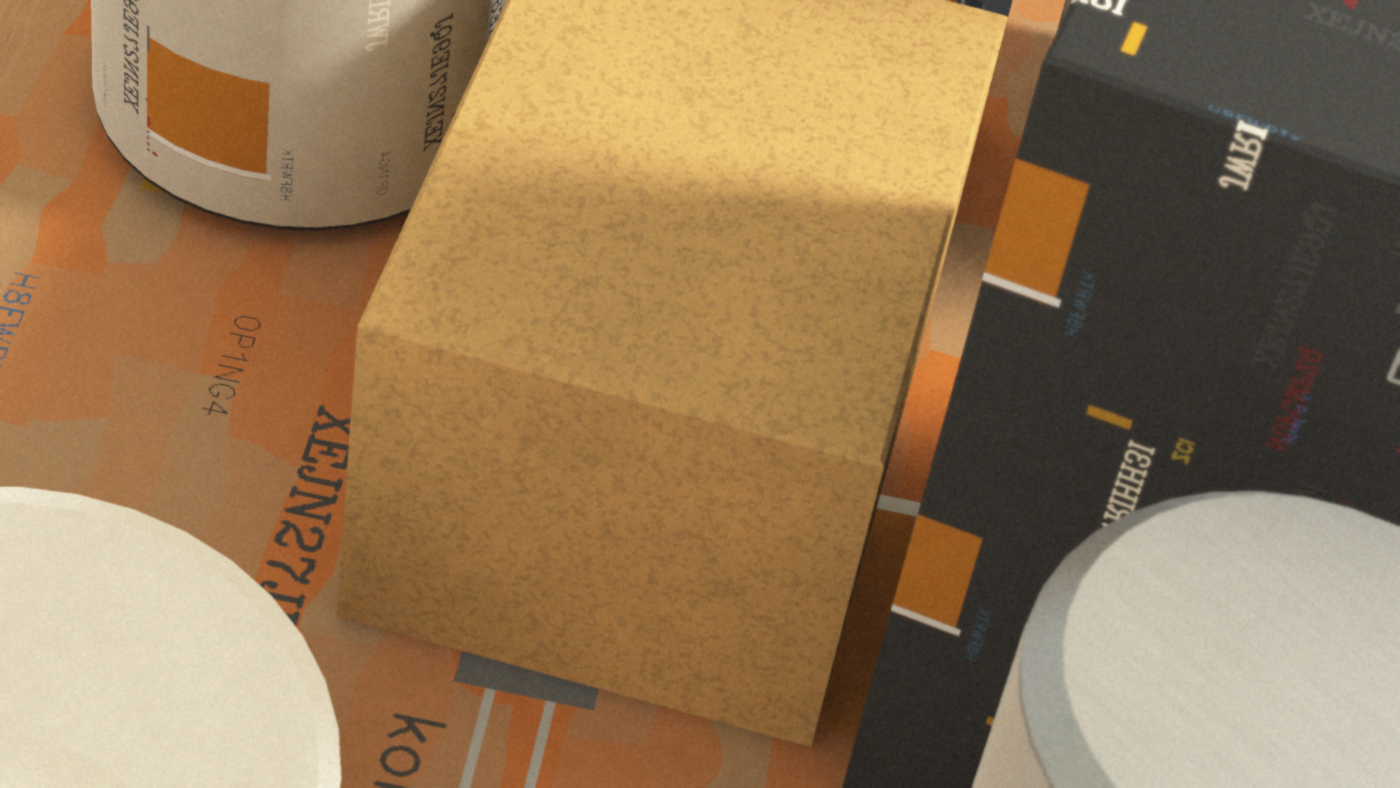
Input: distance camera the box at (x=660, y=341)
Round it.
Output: 18 inches
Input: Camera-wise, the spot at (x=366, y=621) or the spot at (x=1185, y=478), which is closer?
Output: the spot at (x=1185, y=478)
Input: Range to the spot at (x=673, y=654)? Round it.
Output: 19 inches
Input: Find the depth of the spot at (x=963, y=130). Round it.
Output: 19 inches
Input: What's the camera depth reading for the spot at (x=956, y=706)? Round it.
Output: 18 inches
